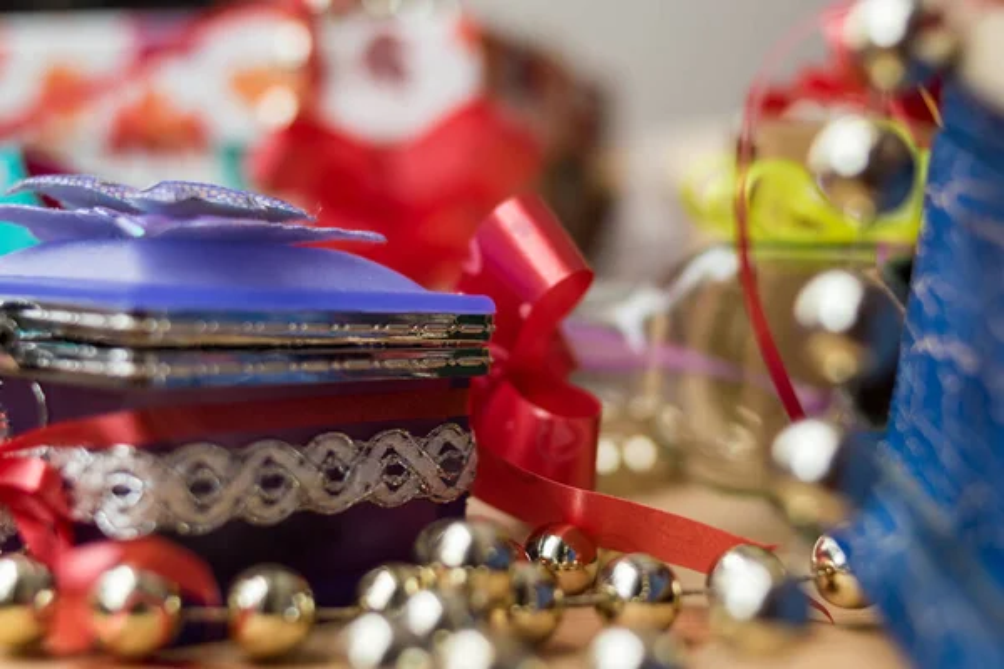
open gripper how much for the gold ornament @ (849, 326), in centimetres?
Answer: 1.9 centimetres
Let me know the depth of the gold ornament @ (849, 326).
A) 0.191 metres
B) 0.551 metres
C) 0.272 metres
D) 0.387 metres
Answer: C) 0.272 metres
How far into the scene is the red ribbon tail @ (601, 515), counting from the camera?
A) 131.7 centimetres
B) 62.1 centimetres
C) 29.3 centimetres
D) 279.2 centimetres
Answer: C) 29.3 centimetres
